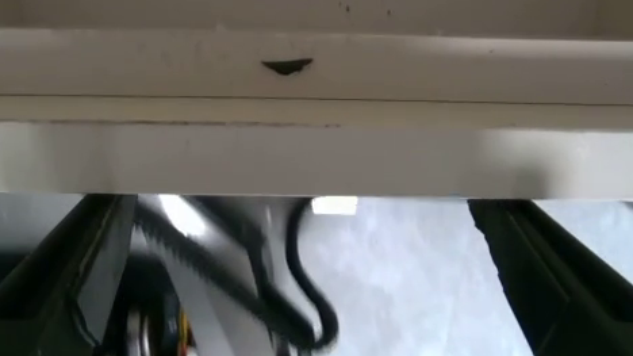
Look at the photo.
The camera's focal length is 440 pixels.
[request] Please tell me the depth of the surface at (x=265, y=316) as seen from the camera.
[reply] 51.7 cm.
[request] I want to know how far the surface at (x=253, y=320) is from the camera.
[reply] 51.6 cm.
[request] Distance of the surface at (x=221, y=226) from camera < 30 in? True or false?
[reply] True.
